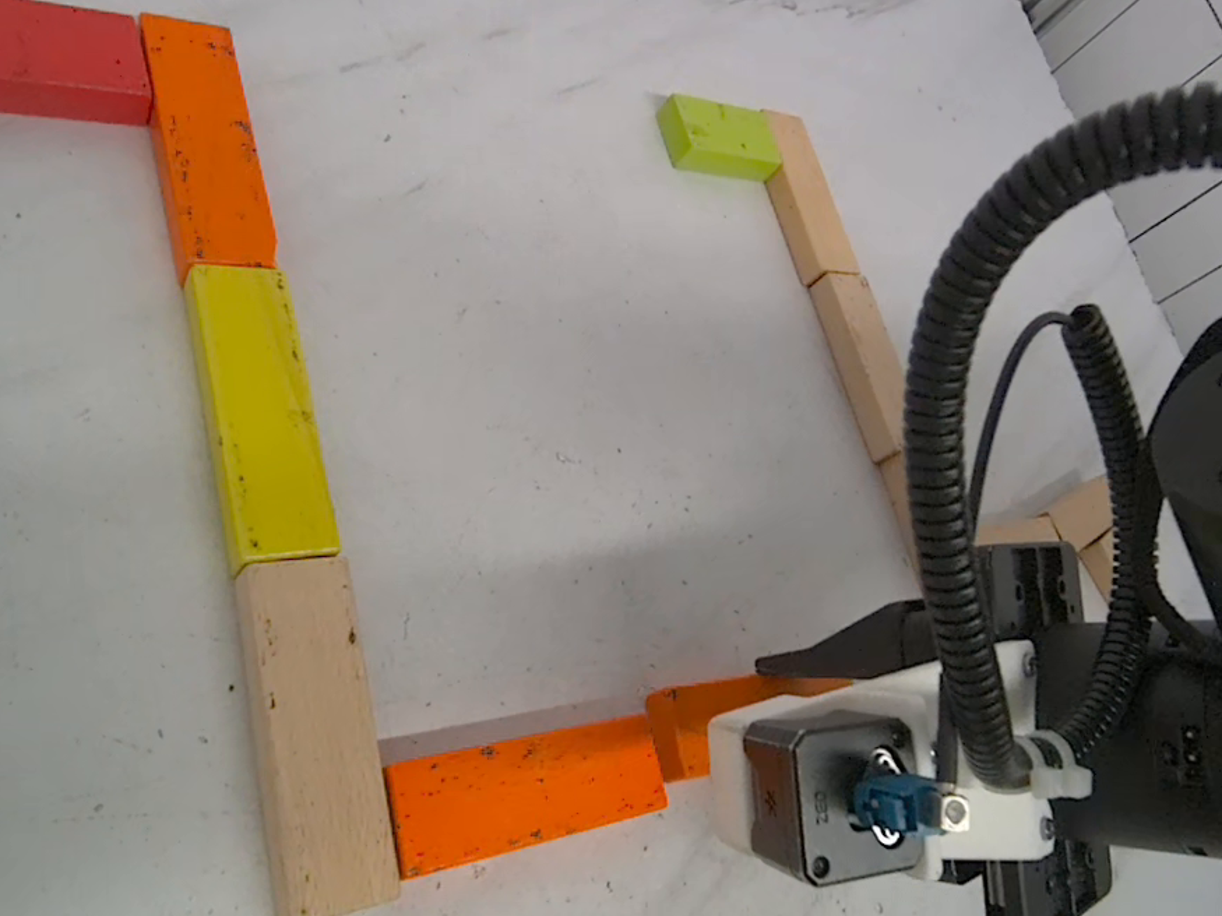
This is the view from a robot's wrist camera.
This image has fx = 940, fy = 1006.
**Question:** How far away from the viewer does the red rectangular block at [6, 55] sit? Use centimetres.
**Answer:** 26.9 centimetres from the camera.

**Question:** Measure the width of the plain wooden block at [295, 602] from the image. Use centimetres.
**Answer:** Approximately 3.1 centimetres.

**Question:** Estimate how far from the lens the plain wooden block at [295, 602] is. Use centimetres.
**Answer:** About 25.9 centimetres from the camera.

